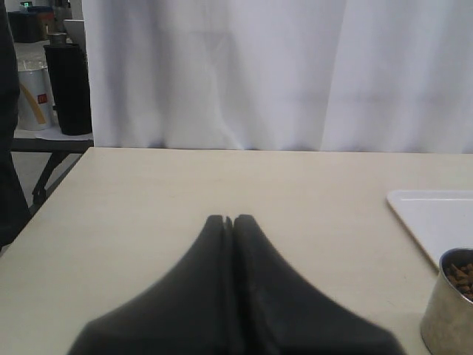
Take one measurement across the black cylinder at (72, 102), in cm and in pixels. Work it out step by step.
Real size ≈ 19.5 cm
Opposite edges: (63, 44), (78, 134)
Size in pixels = √((78 − 63)² + (134 − 44)²) = 91 px
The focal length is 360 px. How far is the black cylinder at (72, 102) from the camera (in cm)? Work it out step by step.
Distance from the camera = focal length × real size ÷ size in pixels = 360 × 19.5 ÷ 91 = 77.1 cm
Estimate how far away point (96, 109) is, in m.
0.641
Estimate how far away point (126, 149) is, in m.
0.680
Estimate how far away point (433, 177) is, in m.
0.639
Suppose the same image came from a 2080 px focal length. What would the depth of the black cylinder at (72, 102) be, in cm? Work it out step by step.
Distance from the camera = focal length × real size ÷ size in pixels = 2080 × 19.5 ÷ 91 = 445.7 cm
